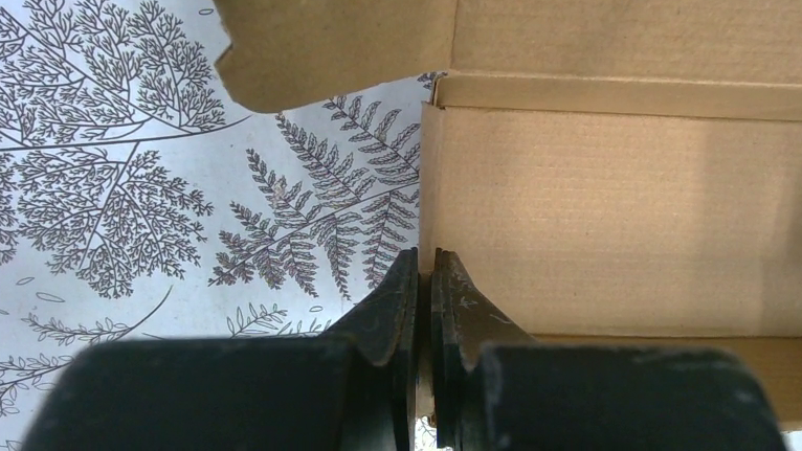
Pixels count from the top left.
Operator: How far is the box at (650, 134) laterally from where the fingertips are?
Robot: Maybe 0.081 m to the right.
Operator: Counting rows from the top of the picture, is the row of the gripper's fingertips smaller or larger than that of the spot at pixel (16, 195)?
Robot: The row number is larger for the gripper's fingertips.
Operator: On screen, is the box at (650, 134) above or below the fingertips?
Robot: In the image, the box at (650, 134) is above the fingertips.
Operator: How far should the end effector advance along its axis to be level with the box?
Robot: Roughly 0.045 m ahead of the tips.
